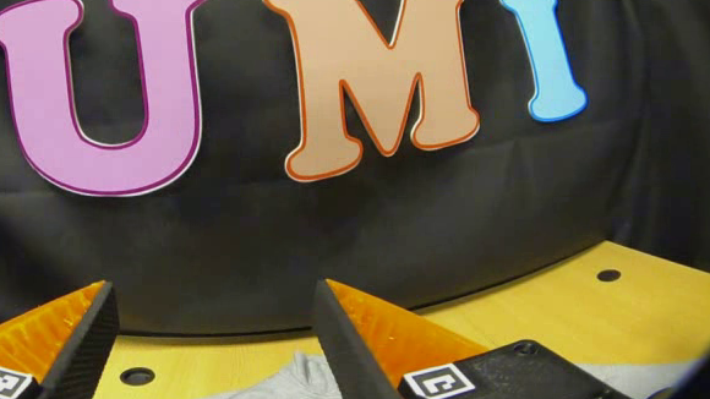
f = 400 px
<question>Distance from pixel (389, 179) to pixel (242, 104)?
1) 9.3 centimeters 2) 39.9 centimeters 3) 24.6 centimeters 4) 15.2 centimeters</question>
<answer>3</answer>
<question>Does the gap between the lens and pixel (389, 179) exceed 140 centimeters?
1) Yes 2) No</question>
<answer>2</answer>
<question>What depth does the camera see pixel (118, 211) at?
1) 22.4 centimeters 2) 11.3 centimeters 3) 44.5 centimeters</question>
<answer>3</answer>
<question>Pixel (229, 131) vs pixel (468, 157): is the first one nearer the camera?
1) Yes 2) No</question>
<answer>1</answer>
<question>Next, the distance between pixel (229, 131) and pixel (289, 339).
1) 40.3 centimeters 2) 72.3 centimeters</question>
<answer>1</answer>
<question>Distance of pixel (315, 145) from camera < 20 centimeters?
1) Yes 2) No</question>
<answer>2</answer>
